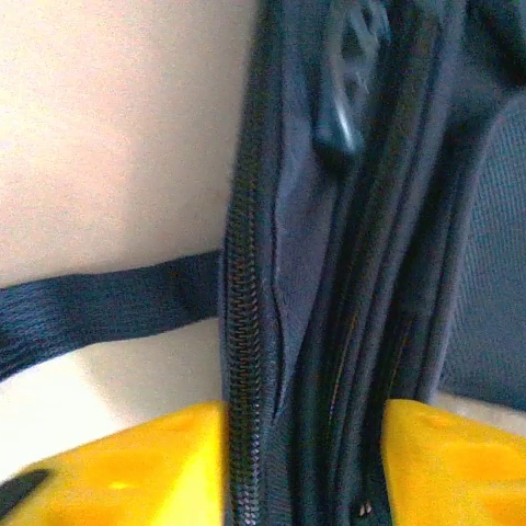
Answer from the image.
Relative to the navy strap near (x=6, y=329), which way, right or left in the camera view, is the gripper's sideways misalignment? Right
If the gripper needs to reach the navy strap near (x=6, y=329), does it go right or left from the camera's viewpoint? Left
